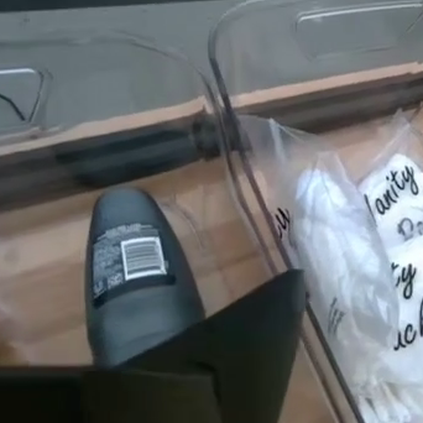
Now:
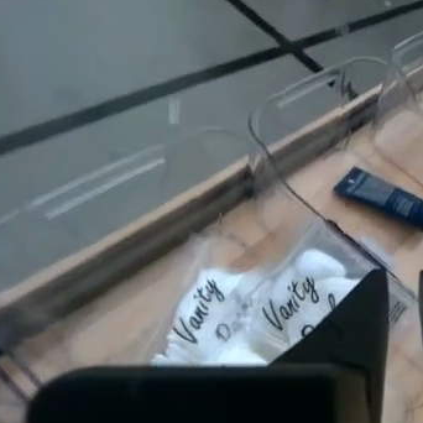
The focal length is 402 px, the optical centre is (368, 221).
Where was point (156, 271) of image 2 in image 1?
[344, 139]
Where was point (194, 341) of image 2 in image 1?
[376, 227]
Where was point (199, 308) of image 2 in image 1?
[390, 193]
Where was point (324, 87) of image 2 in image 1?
out of view
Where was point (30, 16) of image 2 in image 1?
out of view
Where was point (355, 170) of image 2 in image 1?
out of view
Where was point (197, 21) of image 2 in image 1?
out of view
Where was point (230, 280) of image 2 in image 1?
out of view
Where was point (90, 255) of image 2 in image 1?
[291, 95]
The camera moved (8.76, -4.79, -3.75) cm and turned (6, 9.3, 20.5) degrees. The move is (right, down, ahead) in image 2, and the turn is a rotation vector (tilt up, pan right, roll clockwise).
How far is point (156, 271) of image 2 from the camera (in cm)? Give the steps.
Match in image 1: (344, 139)
Lens distortion: small
With the camera's turn undone = (344, 139) rotated by (-6, -9.3, -20.5) degrees = (259, 205)
Shift in x = 259 - 156 = 103 px
Pixels from centre = 259 - 368 = -109 px
Depth = (focal length * move right - pixels from centre * move ahead) / shift = (402 * 8.76 - (-109) * (-3.75)) / 103 = (3521.52 - 408.75) / 103 = 3112.77 / 103 = 30.2 cm
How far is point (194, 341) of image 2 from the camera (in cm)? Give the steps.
Match in image 1: (376, 227)
Lens distortion: small
With the camera's turn undone = (376, 227) rotated by (-6, -9.3, -20.5) degrees = (321, 277)
Shift in x = 321 - 194 = 127 px
Pixels from centre = 321 - 368 = -47 px
Depth = (focal length * move right - pixels from centre * move ahead) / shift = (402 * 8.76 - (-47) * (-3.75)) / 127 = (3521.52 - 176.25) / 127 = 3345.27 / 127 = 26.3 cm
